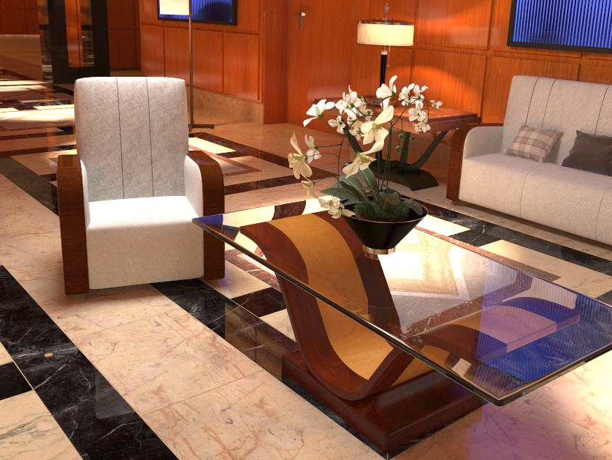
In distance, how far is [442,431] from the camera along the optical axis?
218 centimetres

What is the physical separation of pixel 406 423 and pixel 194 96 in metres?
7.46

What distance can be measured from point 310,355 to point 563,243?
2291 millimetres

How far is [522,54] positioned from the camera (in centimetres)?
484

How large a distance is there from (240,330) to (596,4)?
3.31 m

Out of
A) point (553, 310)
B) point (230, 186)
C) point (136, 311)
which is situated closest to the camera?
point (553, 310)

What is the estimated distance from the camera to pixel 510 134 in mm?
4673

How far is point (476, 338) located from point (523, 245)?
2.36 meters

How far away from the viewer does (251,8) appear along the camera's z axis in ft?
24.4

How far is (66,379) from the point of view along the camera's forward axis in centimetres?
242

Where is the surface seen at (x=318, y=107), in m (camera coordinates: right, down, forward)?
(0.04, -0.40, 2.11)

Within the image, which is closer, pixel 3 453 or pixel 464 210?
pixel 3 453

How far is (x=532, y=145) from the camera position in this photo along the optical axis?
171 inches

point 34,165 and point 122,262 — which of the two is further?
point 34,165

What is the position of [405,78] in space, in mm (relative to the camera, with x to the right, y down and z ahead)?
(904, -1370, 5775)

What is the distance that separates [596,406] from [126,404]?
1.66 meters

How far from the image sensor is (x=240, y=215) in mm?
2720

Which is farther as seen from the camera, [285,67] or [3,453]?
[285,67]

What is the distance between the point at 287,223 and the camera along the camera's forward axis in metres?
2.64

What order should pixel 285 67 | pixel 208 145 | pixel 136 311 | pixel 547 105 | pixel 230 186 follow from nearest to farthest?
pixel 136 311
pixel 547 105
pixel 230 186
pixel 208 145
pixel 285 67

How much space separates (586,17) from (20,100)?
7423mm

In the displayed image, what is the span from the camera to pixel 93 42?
1096 cm

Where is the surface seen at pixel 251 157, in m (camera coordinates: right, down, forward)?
(-0.51, -0.67, 6.00)
